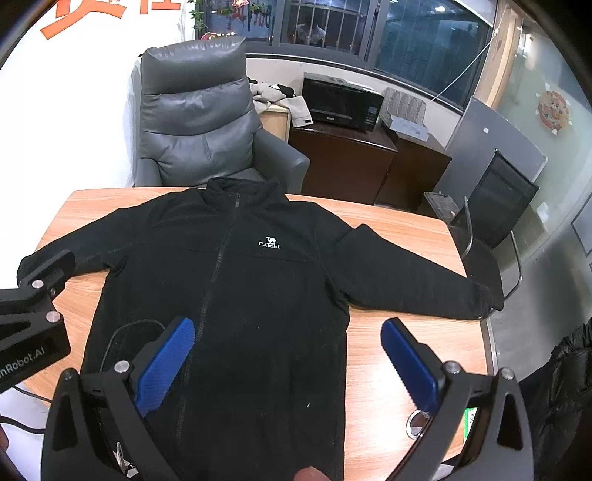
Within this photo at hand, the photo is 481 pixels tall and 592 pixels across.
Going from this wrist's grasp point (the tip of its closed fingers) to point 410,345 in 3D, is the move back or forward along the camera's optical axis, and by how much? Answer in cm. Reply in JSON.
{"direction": "back", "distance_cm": 4.5}

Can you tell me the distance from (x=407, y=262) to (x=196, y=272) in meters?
0.47

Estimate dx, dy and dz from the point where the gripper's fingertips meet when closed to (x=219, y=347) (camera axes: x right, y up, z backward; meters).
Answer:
(-0.112, -0.125, -0.210)

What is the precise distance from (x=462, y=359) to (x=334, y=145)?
1256 mm

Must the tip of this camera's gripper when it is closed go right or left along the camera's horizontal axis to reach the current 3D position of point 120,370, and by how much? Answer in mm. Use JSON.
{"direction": "left", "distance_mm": 65}

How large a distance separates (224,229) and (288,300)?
0.21 m

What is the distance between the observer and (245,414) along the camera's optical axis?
27.6 cm

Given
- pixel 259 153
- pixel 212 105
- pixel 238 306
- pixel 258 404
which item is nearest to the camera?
pixel 258 404

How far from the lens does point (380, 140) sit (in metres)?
1.26

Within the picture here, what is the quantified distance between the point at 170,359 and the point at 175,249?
40.3 centimetres

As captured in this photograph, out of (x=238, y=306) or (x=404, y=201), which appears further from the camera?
(x=404, y=201)

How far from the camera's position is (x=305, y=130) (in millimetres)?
1183

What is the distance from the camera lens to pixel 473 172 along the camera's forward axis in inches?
48.24

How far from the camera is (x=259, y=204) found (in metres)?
0.54

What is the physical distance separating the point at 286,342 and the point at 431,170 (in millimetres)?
1644

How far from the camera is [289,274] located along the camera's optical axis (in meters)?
0.44

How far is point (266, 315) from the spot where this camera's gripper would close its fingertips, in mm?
269

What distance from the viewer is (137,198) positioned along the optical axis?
541 millimetres

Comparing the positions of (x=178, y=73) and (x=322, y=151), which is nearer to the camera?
(x=178, y=73)

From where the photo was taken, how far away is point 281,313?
38.9cm

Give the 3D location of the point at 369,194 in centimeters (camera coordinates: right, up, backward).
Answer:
(59.5, 39.9, -152.0)

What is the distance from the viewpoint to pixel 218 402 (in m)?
0.28

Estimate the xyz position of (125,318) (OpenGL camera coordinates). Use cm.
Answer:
(-30.7, -13.0, -33.9)

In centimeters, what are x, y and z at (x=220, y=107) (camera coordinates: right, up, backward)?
(-31.4, 68.0, -89.0)

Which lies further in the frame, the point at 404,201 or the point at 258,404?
the point at 404,201

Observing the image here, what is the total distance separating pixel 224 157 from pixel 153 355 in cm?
110.7

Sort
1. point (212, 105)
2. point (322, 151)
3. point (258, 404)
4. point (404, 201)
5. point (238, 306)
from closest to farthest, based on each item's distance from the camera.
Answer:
1. point (258, 404)
2. point (238, 306)
3. point (212, 105)
4. point (322, 151)
5. point (404, 201)
